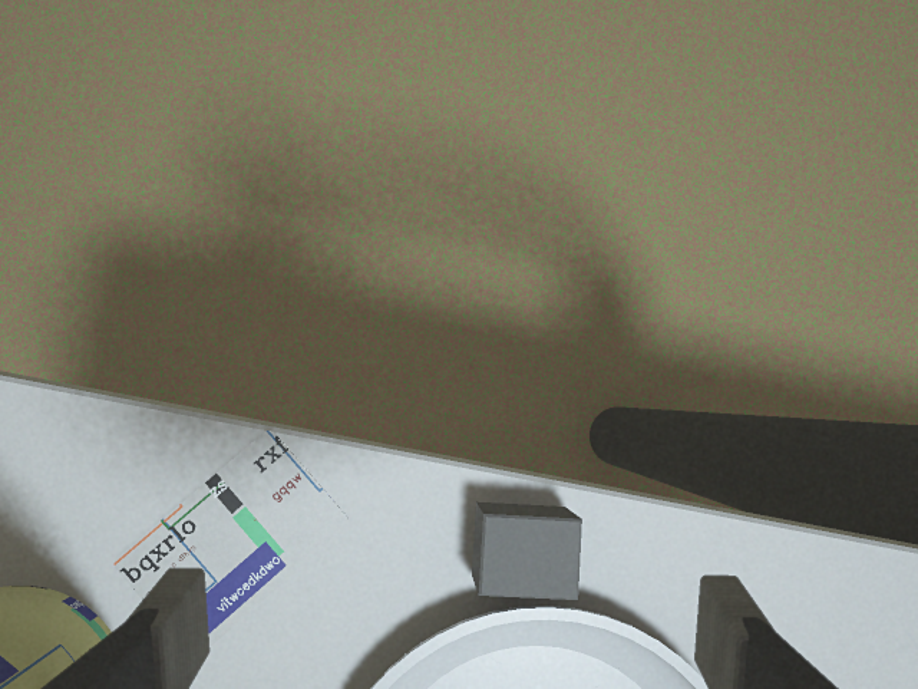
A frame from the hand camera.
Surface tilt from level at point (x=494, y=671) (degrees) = 0
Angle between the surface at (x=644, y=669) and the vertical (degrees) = 56
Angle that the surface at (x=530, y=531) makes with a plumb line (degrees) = 90
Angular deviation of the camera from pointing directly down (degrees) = 5
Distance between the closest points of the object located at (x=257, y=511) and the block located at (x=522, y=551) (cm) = 5.5
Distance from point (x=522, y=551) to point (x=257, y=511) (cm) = 11.5
